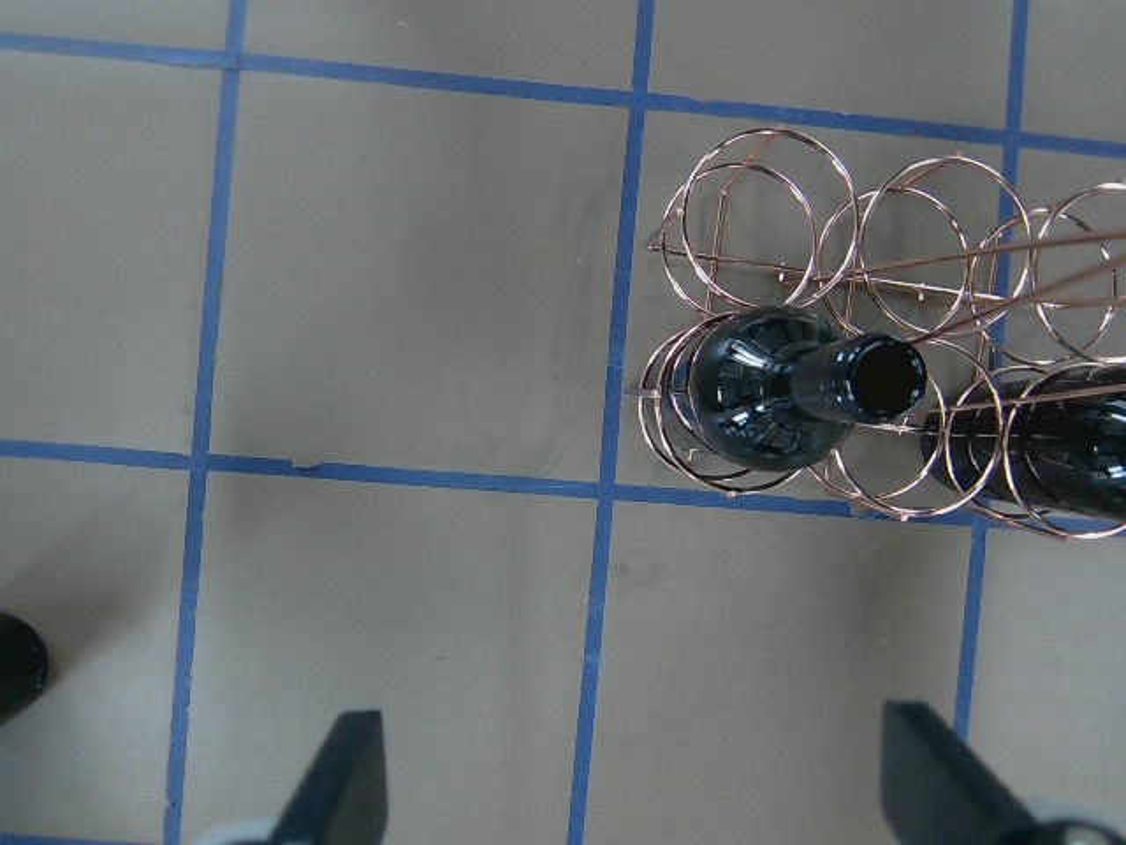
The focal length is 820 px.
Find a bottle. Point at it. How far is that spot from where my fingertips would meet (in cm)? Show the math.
Where the fingertips would meet: pixel (626, 717), depth ≈ 16.0 cm
Bottle: pixel (767, 388), depth ≈ 32.1 cm
Ahead = object depth - fingertip depth = 32.1 - 16.0 = 16.1 cm
Right of the fingertips ≈ 6.7 cm
Down from the fingertips ≈ -7.1 cm
Distance = √(ahead² + right² + down²) = √(16.1² + 6.7² + (-7.1)²) = 18.8 cm
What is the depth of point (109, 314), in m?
0.485
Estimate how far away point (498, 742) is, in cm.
50.3
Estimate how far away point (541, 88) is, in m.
0.494
